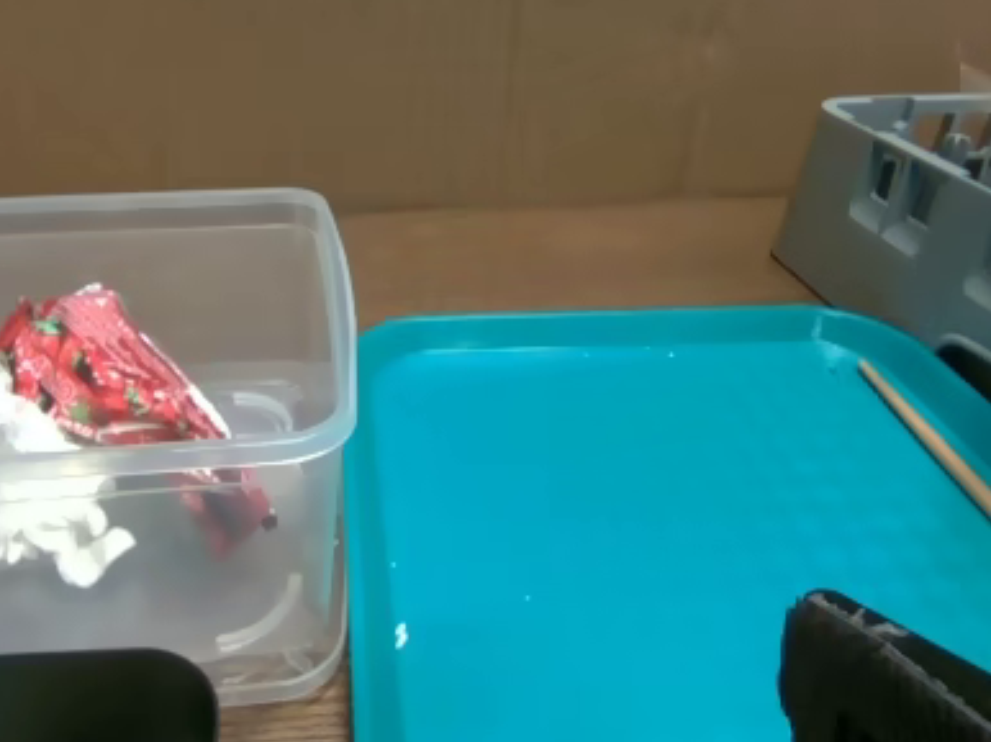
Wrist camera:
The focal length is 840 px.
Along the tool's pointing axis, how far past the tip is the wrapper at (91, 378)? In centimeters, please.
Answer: 20.0 centimeters
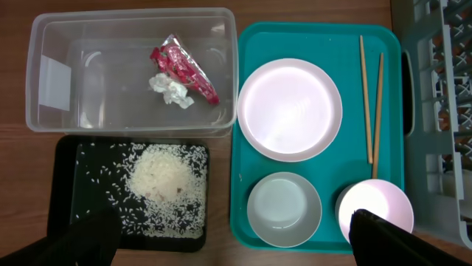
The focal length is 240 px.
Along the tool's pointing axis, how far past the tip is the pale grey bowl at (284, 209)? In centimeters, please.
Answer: 25.2 centimeters
